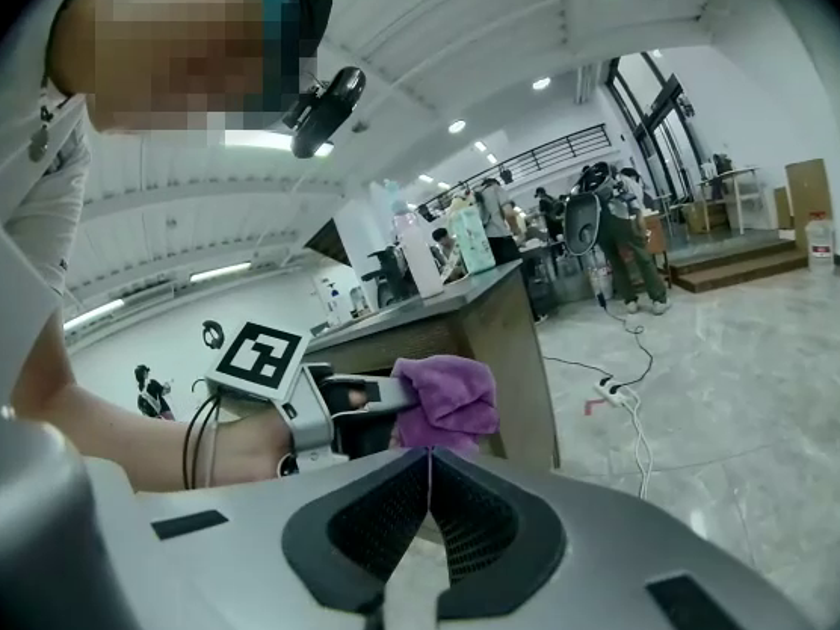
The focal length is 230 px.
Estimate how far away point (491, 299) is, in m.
0.324
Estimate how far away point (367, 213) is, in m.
3.167
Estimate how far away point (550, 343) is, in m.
1.693
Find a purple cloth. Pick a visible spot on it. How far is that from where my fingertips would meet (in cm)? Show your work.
Where the fingertips would meet: pixel (415, 443), depth ≈ 10.7 cm
Purple cloth: pixel (455, 413), depth ≈ 20.3 cm
Forward = object depth - fingertip depth = 20.3 - 10.7 = 9.6 cm
Right of the fingertips ≈ 3.1 cm
Down from the fingertips ≈ 1.7 cm
Total distance = √(forward² + right² + down²) = √(9.6² + 3.1² + 1.7²) = 10.2 cm
